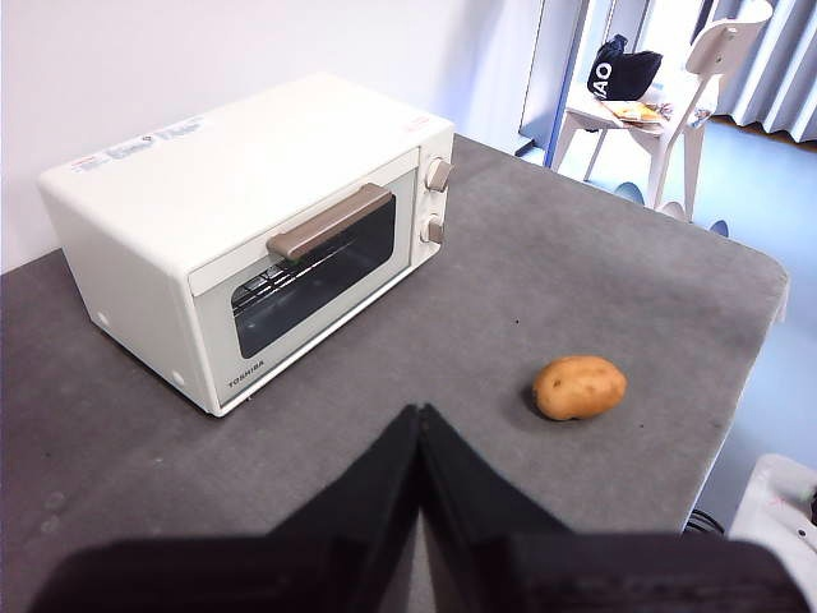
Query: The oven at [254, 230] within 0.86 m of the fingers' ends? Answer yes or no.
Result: Yes
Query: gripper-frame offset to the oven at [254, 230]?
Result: Left by 0.134 m, down by 0.035 m and forward by 0.358 m
